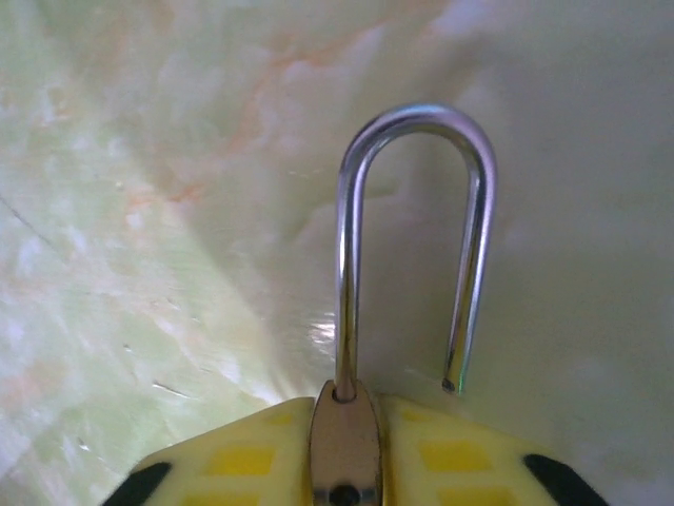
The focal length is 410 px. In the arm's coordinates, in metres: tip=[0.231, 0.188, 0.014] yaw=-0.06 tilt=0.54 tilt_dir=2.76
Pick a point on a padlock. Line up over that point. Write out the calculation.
Padlock: at (344, 422)
Spot straight below the gripper: (355, 405)
Error right in the picture: about 0.007 m, ignoring height (the point only appears left of the landing spot because of the viewpoint)
Error up in the picture: about 0.008 m, ignoring height (the point only appears below the landing spot because of the viewpoint)
Picture right, in the arm's axes = (cos(yaw), sin(yaw)) = (cos(-0.06), sin(-0.06)) = (0.998, -0.060)
Picture up, in the arm's axes = (-sin(yaw), cos(yaw)) = (0.060, 0.998)
Move = error right * picture right + error up * picture up = 0.007 * (0.998, -0.060) + 0.008 * (0.060, 0.998) = (0.007, 0.008) m
New position = tip + move = (0.231, 0.188) + (0.007, 0.008) = (0.238, 0.196) m
Distance to move = sqrt(0.007^2 + 0.008^2) = 0.011 m
Lined up already (within 0.02 m)? 0.011 < 0.02, so yes
